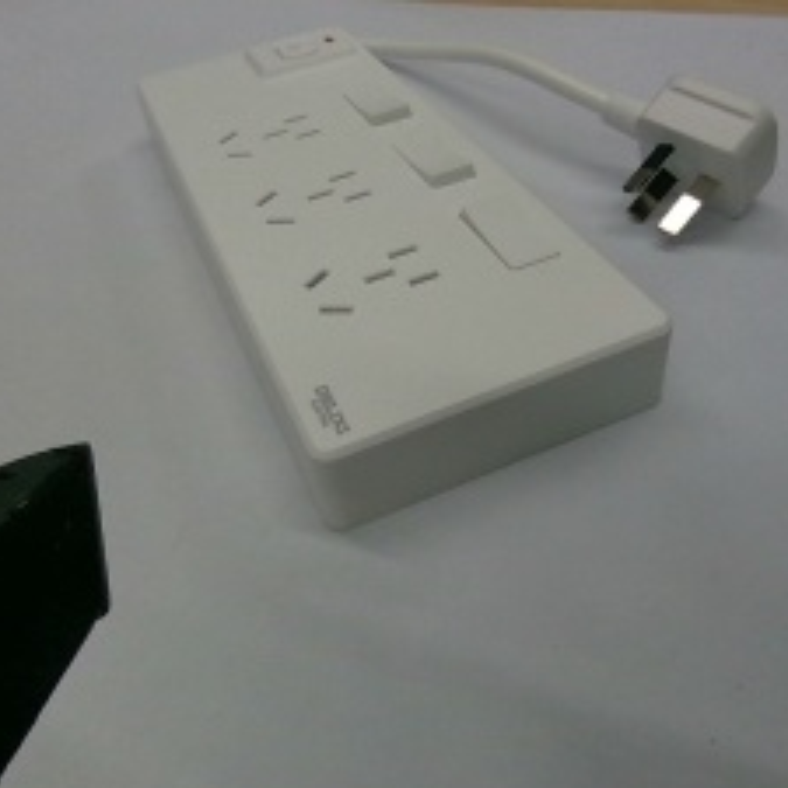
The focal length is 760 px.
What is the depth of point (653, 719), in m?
0.13
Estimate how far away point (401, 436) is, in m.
0.15
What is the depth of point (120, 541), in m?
0.17
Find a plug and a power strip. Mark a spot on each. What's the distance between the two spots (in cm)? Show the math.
Plug: at (709, 131), depth: about 20.8 cm
Power strip: at (457, 341), depth: about 17.0 cm
Gap in the image plane: about 9.6 cm
Depth gap = 20.8 - 17.0 = 3.8 cm
Total distance = sqrt(gap in the image plane^2 + depth gap^2) = sqrt(9.6^2 + 3.8^2) = 10.3 cm
